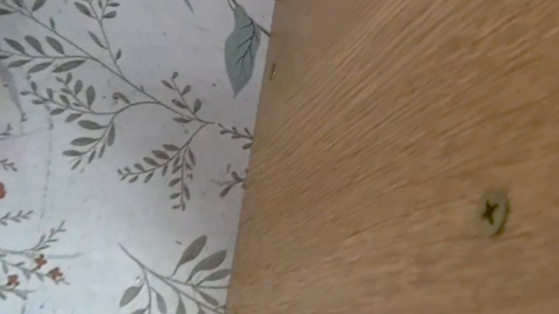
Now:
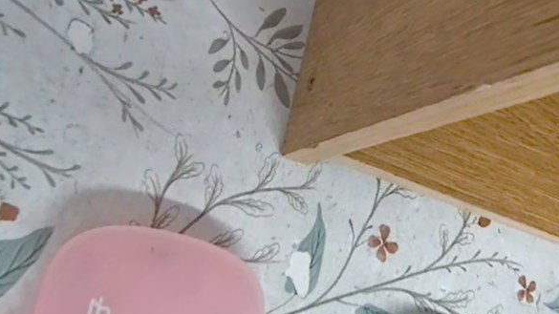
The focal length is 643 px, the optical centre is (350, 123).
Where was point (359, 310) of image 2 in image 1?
out of view
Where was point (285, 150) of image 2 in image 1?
out of view
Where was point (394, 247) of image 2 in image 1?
out of view
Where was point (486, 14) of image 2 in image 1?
out of view
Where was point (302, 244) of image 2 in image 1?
out of view
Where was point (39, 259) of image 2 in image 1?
out of view
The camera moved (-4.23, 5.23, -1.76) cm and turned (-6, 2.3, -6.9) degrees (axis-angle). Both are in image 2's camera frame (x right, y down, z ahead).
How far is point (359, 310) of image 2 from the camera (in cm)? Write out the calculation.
In image 1: out of view, so can't triangulate
Depth ≈ 26.1 cm
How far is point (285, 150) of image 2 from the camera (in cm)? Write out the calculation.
In image 1: out of view, so can't triangulate
Depth ≈ 25.2 cm
